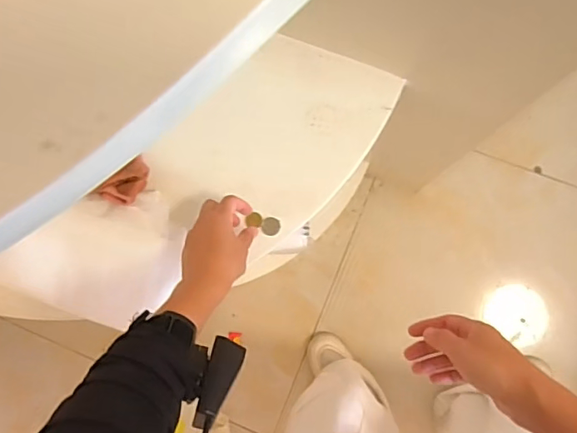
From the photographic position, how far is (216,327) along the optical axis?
118.0 cm

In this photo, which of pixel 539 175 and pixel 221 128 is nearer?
pixel 221 128

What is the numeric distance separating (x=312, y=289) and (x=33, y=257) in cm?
72.1

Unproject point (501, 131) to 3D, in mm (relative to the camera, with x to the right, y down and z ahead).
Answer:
(474, -188, 1167)

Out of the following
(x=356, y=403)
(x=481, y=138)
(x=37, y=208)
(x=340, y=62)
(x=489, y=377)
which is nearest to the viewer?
(x=37, y=208)

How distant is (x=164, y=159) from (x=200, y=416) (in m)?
0.320

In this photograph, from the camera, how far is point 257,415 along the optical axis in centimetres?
119.2

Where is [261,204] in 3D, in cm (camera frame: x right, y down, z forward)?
(-3.3, -1.4, 61.2)

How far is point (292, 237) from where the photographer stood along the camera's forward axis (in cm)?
101.4

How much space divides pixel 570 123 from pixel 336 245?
22.72 inches

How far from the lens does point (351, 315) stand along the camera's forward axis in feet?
3.938

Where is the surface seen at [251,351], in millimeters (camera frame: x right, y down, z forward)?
(-86, 317, 1198)

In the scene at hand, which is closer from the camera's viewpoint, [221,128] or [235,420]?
[221,128]

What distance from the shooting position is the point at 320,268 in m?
1.203

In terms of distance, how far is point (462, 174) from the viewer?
1.175 meters

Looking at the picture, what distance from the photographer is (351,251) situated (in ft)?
3.957

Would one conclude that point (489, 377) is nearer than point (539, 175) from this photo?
Yes

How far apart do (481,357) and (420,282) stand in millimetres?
815

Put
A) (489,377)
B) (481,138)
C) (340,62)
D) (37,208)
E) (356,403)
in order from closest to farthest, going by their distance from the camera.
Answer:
(37,208) < (489,377) < (340,62) < (356,403) < (481,138)

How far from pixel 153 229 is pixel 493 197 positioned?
0.883 m

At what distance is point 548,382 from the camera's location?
378 mm

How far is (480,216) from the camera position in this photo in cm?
120.3

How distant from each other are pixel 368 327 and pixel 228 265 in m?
0.767
